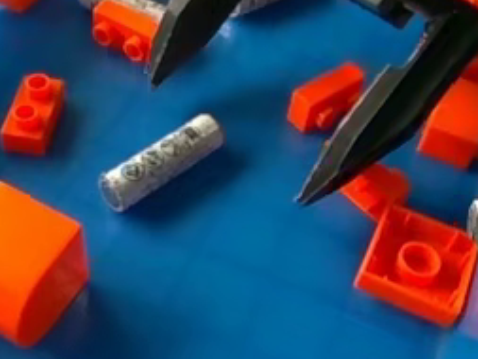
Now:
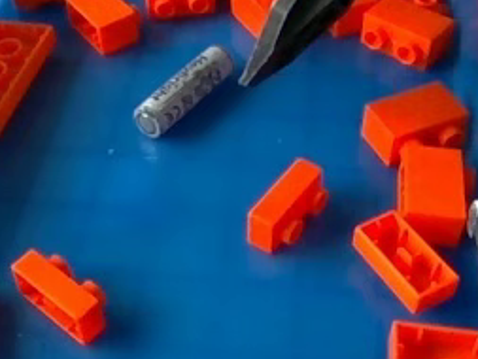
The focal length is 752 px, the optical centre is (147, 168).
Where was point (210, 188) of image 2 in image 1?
[269, 68]
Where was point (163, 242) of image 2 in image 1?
[216, 99]
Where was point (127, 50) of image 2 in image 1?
out of view
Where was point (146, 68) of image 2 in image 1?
out of view
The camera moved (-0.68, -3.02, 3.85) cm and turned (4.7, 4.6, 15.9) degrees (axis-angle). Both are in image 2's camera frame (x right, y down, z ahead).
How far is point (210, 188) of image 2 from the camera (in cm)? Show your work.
In image 1: (269, 68)
Lens distortion: small
With the camera's turn undone = (269, 68) rotated by (-4.7, -4.6, -15.9) degrees = (185, 109)
Shift in y = 109 - 188 = -79 px
Pixels from centre = 109 - 168 = -59 px
Depth = (focal length · move down - pixels from centre · move ahead) / shift = (752 · (-3.02) - (-59) · 3.85) / (-79) = (-2271.04 - (-227.15)) / (-79) = -2043.89 / (-79) = 25.9 cm
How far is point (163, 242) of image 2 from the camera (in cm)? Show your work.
In image 1: (216, 99)
Lens distortion: small
With the camera's turn undone = (216, 99) rotated by (-4.7, -4.6, -15.9) degrees = (143, 152)
Shift in y = 152 - 242 = -90 px
Pixels from centre = 152 - 168 = -16 px
Depth = (focal length · move down - pixels from centre · move ahead) / shift = (752 · (-3.02) - (-16) · 3.85) / (-90) = (-2271.04 - (-61.6)) / (-90) = -2209.44 / (-90) = 24.5 cm
